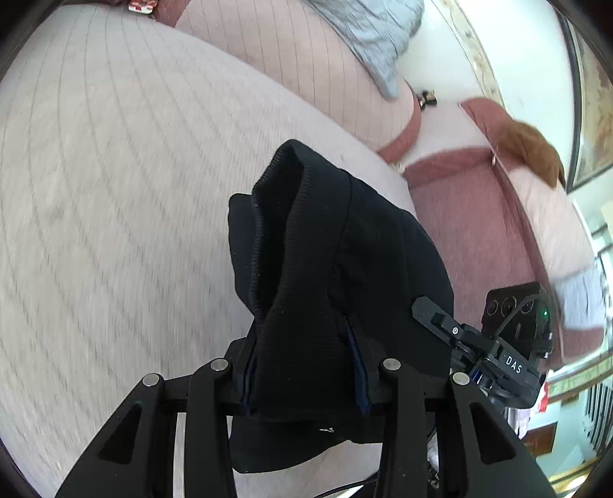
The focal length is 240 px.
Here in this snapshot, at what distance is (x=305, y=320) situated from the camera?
82 mm

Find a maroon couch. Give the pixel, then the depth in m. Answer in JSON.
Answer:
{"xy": [479, 230], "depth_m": 0.574}

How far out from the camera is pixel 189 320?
0.459ft

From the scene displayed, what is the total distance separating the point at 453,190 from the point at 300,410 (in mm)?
822

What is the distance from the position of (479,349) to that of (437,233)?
613 mm

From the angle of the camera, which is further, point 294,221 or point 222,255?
point 222,255

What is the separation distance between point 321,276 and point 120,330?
0.124 meters

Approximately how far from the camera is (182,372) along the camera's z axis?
12.2 cm

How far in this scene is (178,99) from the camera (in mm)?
188

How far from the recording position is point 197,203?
0.174 m

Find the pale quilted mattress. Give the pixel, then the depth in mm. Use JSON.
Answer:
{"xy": [115, 192], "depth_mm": 124}

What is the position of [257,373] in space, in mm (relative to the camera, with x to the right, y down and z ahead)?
(-16, 40, 73)

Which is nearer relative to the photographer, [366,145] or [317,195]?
[317,195]

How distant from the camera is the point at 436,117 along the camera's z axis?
0.635 m

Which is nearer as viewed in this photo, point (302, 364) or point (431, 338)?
point (302, 364)

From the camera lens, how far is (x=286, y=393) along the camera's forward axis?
73 millimetres

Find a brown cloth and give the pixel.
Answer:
(533,149)

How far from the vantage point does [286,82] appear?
15.57 inches

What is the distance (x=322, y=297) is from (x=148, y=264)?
12.0cm

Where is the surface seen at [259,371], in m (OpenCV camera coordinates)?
(-0.015, 0.039, 0.073)

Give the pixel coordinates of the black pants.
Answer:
(345, 238)
